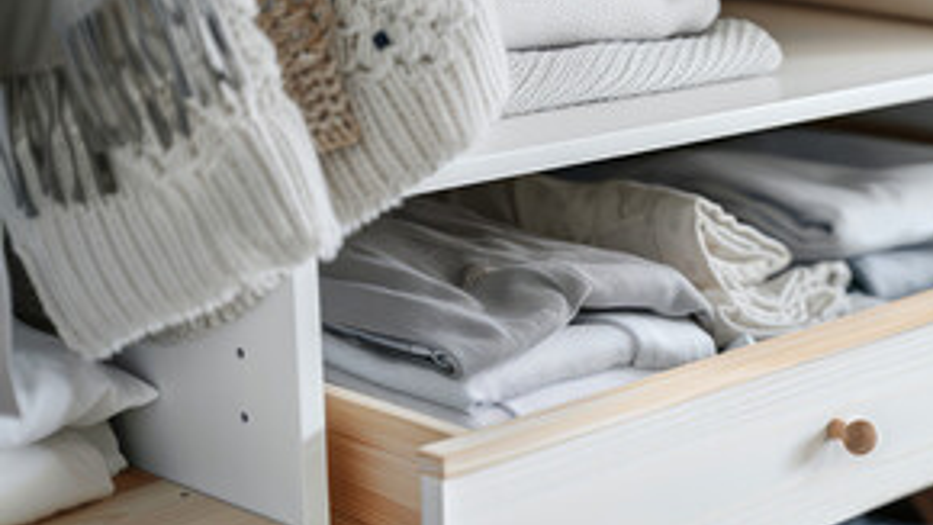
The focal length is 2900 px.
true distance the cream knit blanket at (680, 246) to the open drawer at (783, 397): 22 cm
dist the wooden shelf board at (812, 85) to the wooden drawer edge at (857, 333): 23 cm
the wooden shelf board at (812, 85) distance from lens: 230 cm
